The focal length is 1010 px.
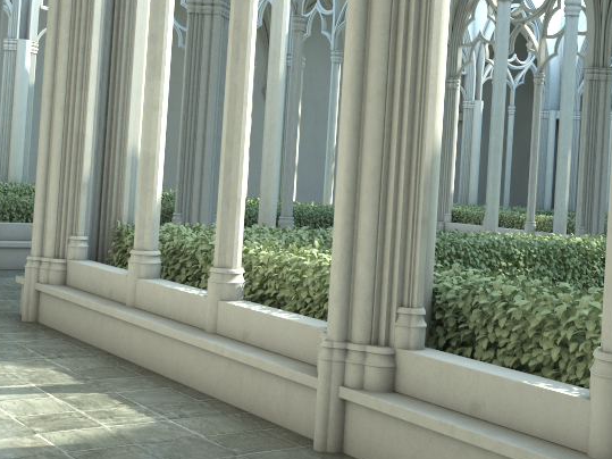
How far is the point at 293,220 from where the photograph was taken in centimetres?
1692

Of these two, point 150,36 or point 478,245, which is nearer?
point 150,36

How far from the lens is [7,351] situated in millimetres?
7776

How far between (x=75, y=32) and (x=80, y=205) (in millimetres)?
1568

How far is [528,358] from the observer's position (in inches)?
203

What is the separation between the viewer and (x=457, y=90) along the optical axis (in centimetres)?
2403

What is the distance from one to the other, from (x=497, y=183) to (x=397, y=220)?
7353mm

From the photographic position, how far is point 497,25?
12.4 metres

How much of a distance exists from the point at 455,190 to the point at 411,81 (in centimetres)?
3062

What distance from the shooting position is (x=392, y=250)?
17.7 ft

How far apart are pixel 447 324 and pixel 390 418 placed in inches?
30.5

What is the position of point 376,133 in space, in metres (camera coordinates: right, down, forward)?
(0.38, -0.52, 5.39)

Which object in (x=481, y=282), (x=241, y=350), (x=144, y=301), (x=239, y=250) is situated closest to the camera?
(x=481, y=282)

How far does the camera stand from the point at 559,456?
14.0ft

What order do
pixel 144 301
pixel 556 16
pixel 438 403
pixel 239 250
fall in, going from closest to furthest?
pixel 438 403, pixel 239 250, pixel 144 301, pixel 556 16

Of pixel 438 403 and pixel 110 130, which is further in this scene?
pixel 110 130

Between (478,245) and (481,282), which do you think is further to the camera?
(478,245)

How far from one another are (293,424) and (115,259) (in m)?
3.86

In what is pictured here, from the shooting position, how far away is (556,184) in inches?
521

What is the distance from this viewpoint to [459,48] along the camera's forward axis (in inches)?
945

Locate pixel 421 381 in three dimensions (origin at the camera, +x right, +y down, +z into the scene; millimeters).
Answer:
(595, 774, 5214)

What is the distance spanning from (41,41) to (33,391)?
71.1 ft

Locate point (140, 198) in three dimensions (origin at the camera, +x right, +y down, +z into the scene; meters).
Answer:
(-1.31, -0.25, 7.99)
